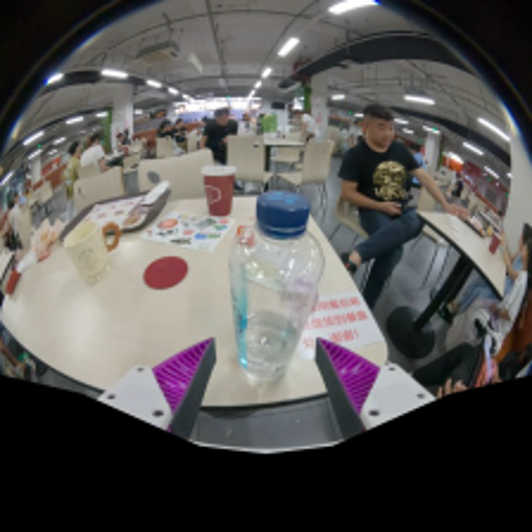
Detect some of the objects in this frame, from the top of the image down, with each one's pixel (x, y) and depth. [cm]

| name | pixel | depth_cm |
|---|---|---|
| beige chair | [193, 141] | 239.8 |
| beige chair | [165, 146] | 283.5 |
| beige chair | [245, 153] | 163.1 |
| beige chair | [317, 160] | 172.1 |
| beige chair | [129, 162] | 261.1 |
| beige chair | [184, 174] | 78.7 |
| red paper cup | [219, 181] | 46.5 |
| beige chair | [426, 203] | 140.6 |
| colorful printed paper | [122, 212] | 53.7 |
| beige chair | [347, 214] | 133.7 |
| colorful printed paper | [191, 231] | 46.7 |
| clear plastic bottle | [276, 267] | 11.5 |
| red round coaster | [162, 274] | 35.1 |
| white paper sign | [345, 319] | 29.9 |

